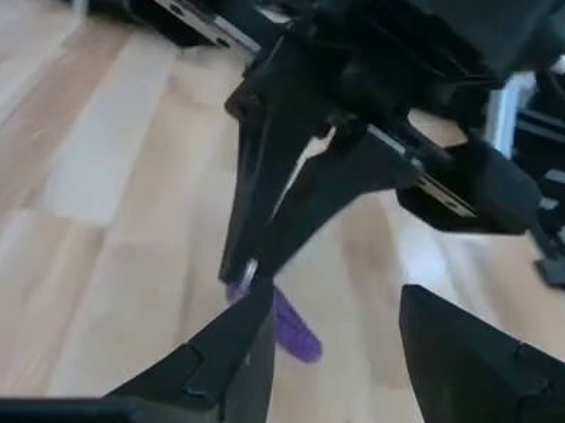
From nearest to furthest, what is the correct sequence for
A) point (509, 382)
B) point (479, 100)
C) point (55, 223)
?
point (509, 382), point (55, 223), point (479, 100)

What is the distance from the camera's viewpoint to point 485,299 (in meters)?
0.29

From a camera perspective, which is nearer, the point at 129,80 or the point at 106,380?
the point at 106,380

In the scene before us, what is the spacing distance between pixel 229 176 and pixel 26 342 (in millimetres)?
164

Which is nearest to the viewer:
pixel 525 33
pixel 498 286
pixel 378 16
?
pixel 525 33

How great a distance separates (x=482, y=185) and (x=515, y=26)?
67 mm

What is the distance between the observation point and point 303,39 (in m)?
0.17

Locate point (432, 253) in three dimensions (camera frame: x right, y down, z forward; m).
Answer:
(0.105, 0.029, 0.318)

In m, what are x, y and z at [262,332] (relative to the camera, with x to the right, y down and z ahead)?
(-0.003, 0.022, 0.082)

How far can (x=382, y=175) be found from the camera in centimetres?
17.3

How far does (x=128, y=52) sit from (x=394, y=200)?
10.31 inches

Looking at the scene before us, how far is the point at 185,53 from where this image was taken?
1.471 feet

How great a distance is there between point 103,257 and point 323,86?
135mm

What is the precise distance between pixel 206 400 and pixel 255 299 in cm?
4.0

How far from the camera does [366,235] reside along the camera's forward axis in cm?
31.0

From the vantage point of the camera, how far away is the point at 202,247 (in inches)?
9.96

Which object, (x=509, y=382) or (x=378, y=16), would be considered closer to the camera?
(x=509, y=382)

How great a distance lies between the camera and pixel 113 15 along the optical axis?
456mm

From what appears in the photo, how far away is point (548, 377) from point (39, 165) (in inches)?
10.70

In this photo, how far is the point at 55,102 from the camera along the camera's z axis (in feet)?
1.04

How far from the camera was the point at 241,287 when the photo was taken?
173mm

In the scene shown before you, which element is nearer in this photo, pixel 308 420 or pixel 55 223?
pixel 308 420

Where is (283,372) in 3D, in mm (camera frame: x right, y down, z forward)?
(1, 73, 208)
